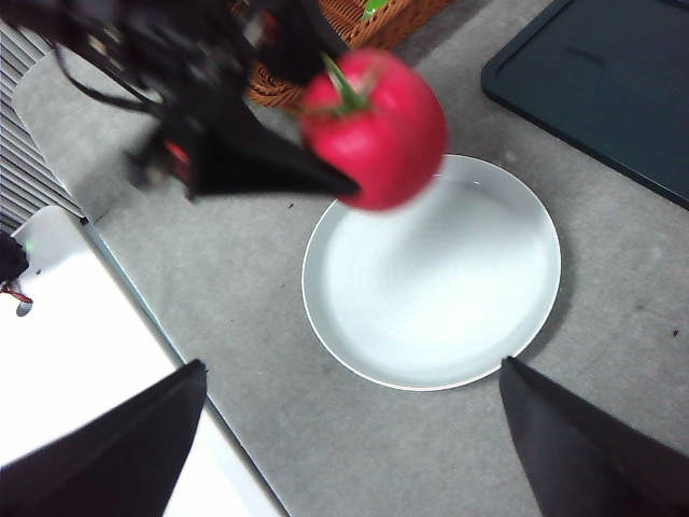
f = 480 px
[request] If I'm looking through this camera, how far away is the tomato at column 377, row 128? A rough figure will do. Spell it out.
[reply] twenty-two centimetres
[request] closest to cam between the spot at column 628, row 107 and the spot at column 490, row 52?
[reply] the spot at column 628, row 107
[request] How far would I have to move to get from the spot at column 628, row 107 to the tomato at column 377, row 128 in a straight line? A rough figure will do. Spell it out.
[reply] twenty-five centimetres
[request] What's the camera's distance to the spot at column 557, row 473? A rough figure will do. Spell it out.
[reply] nine centimetres
